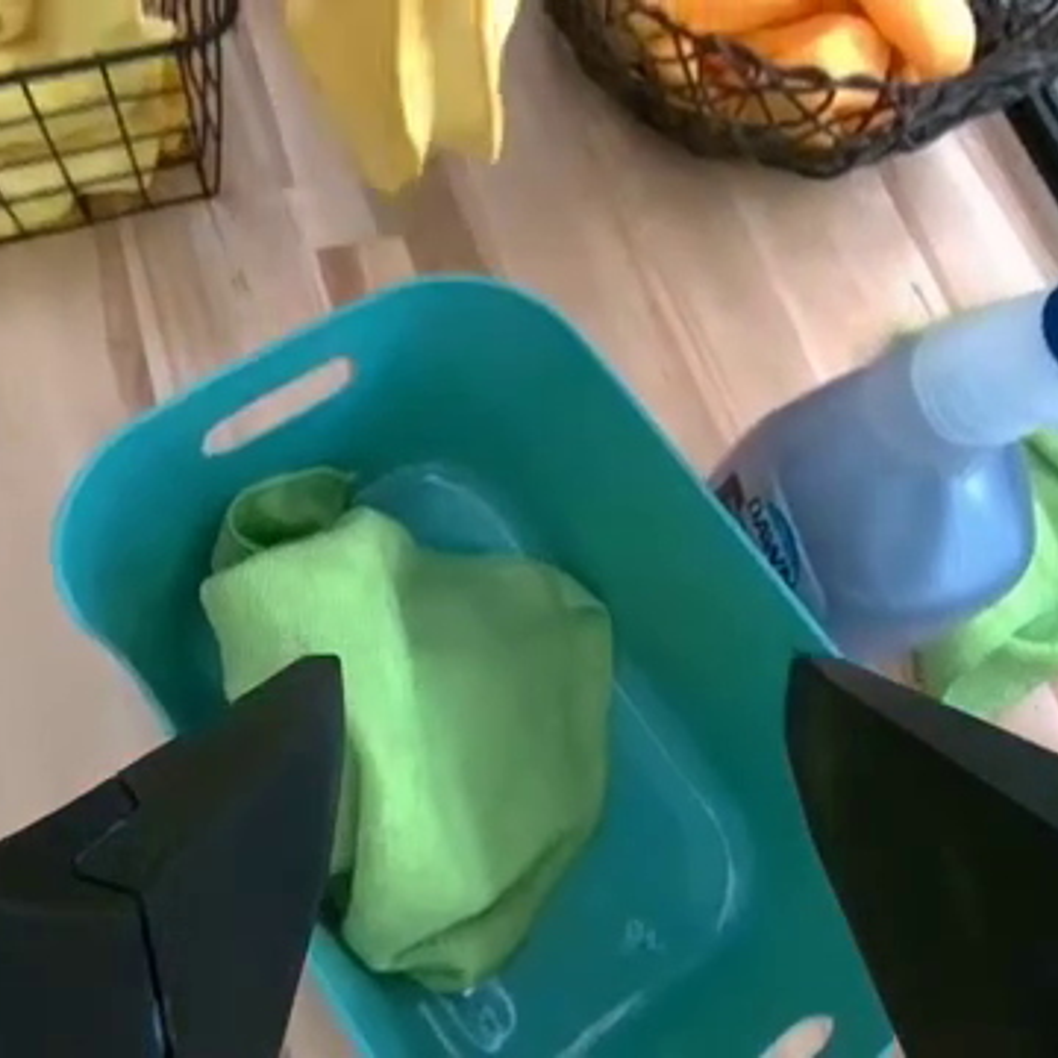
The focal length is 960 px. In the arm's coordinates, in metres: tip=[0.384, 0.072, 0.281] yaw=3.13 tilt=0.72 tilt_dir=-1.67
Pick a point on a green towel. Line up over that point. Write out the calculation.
Green towel: pixel (448, 868)
Spot straight below the gripper: (467, 825)
Error right in the picture ~ -0.007 m
Error up in the picture ~ -0.014 m
Picture right, in the arm's axes = (cos(yaw), sin(yaw)) = (cos(3.13), sin(3.13)) = (-1.000, 0.012)
Picture up, in the arm's axes = (-sin(yaw), cos(yaw)) = (-0.012, -1.000)
Move = error right * picture right + error up * picture up = -0.007 * (-1.000, 0.012) + (-0.014) * (-0.012, -1.000) = (0.007, 0.014) m
New position = tip + move = (0.384, 0.072) + (0.007, 0.014) = (0.391, 0.086) m
Distance to move = sqrt(0.007**2 + 0.014**2) = 0.016 m
Lined up before the move (within 0.02 m)? 0.016 < 0.02, so yes
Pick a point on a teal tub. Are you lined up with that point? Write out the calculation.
Teal tub: pixel (689, 950)
Spot straight below the gripper: (467, 825)
Error right in the picture ~ 0.091 m
Error up in the picture ~ -0.042 m
Picture right, in the arm's axes = (cos(yaw), sin(yaw)) = (cos(3.13), sin(3.13)) = (-1.000, 0.012)
Picture up, in the arm's axes = (-sin(yaw), cos(yaw)) = (-0.012, -1.000)
Move = error right * picture right + error up * picture up = 0.091 * (-1.000, 0.012) + (-0.042) * (-0.012, -1.000) = (-0.090, 0.043) m
New position = tip + move = (0.384, 0.072) + (-0.090, 0.043) = (0.294, 0.115) m
Distance to move = sqrt((-0.090)**2 + 0.043**2) = 0.100 m
Lined up (within 0.02 m)? 0.100 >= 0.02, so no
